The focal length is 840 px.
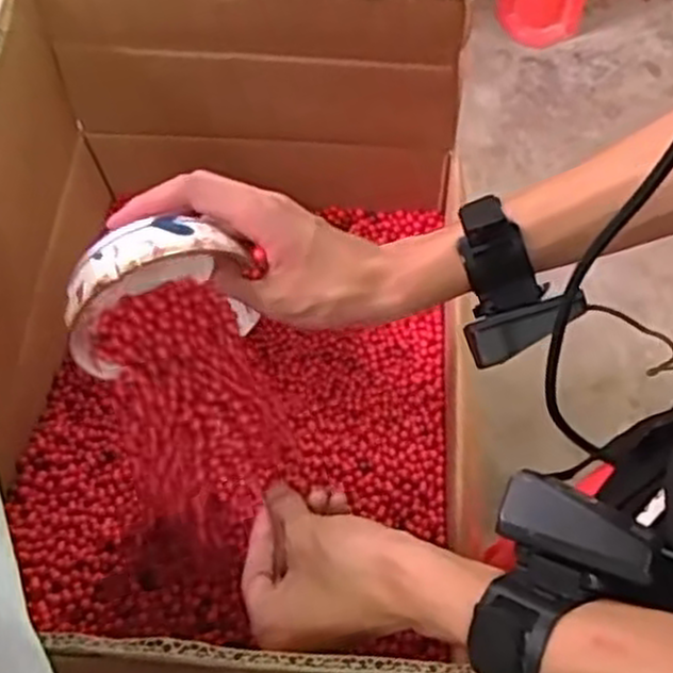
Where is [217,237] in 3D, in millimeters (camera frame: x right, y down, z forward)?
(-62, -53, 453)

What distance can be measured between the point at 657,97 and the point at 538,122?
0.197 meters

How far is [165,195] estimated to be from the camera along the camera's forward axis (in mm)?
465

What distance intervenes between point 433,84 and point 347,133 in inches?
3.67

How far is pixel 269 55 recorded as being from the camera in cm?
61.7

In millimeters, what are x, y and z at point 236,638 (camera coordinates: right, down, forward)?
(-60, 185, 524)

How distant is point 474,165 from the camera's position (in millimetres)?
1206

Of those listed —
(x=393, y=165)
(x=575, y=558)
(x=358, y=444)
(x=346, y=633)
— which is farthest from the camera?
(x=393, y=165)

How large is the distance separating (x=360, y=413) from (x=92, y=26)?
13.49 inches

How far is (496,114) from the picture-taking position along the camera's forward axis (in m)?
1.269

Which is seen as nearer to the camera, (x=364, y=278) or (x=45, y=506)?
(x=364, y=278)

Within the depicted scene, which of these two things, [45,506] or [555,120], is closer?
[45,506]

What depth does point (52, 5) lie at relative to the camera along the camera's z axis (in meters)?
0.589

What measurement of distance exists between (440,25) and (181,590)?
0.411 metres

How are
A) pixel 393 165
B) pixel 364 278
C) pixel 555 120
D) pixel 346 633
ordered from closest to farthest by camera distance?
1. pixel 346 633
2. pixel 364 278
3. pixel 393 165
4. pixel 555 120

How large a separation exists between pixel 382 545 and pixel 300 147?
40.8cm

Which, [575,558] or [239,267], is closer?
[575,558]

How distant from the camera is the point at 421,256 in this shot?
1.526ft

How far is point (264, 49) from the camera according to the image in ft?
2.008

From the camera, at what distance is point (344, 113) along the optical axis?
0.667m

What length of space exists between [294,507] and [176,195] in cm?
18.1

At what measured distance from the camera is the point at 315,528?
425 mm

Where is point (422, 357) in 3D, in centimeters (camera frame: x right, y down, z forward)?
(7.2, 1.7, 68.7)
